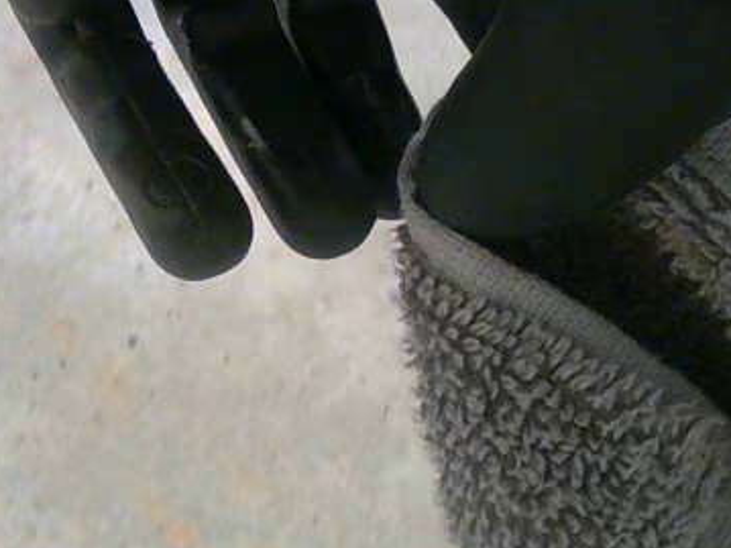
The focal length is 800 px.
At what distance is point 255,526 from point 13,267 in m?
0.321

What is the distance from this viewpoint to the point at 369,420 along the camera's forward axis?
0.654 m

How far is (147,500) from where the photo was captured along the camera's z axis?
2.160 feet

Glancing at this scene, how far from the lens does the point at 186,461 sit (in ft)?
2.176

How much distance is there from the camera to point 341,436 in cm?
65.3

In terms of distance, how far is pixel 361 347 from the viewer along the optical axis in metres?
0.672

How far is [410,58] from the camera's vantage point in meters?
0.759

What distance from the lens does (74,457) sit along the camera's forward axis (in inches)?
26.65

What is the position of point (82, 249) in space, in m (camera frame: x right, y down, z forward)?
(-0.252, -0.022, 0.730)

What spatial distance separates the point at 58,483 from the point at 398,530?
28.3 cm

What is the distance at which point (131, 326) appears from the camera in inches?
27.66

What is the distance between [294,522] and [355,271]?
211 millimetres

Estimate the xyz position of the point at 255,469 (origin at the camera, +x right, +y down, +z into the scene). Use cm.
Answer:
(-8.8, 15.8, 65.4)

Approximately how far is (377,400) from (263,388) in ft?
0.315

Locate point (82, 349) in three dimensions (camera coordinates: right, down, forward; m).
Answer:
(-0.243, 0.065, 0.703)

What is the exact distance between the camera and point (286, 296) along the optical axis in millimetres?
694
